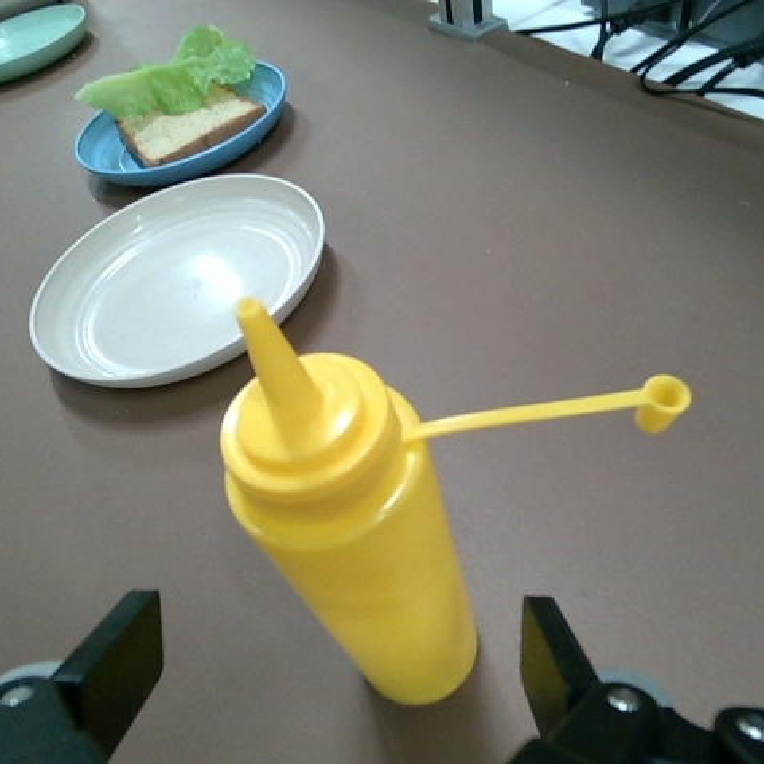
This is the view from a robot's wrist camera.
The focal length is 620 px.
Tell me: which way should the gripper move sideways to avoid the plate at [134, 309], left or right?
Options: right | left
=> right
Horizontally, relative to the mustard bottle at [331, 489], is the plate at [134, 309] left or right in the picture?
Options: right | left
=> left
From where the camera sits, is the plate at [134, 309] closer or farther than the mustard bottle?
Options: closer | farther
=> farther
